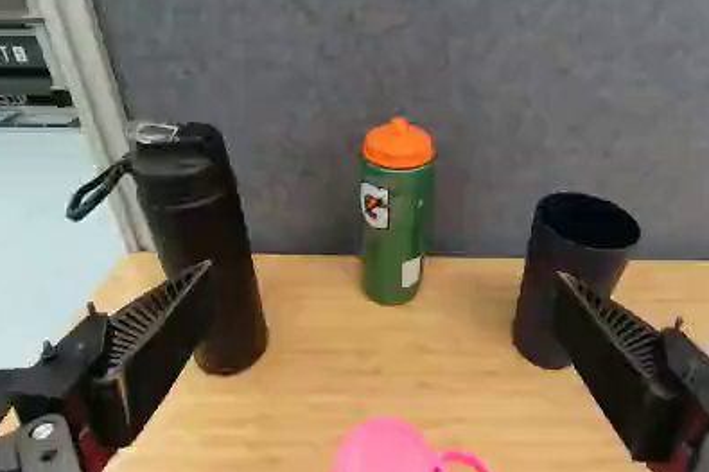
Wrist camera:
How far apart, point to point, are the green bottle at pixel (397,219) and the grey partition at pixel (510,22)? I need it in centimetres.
24.0 cm
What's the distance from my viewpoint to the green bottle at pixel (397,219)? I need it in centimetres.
44.2 cm
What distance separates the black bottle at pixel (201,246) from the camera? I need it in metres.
0.342 m
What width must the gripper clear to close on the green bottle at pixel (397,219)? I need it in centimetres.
7.3 cm
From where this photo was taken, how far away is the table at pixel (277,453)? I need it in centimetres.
36.8 cm
